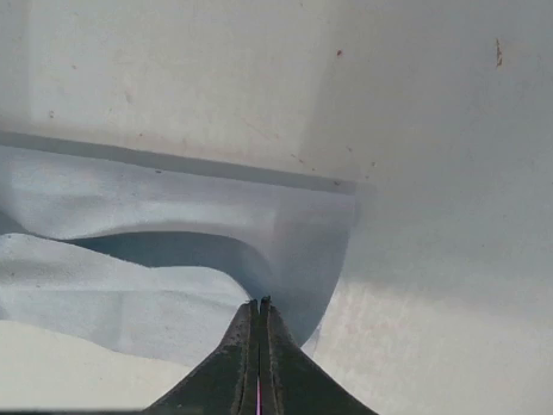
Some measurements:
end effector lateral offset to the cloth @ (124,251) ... left 1.7 in
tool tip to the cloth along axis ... 1.0 in
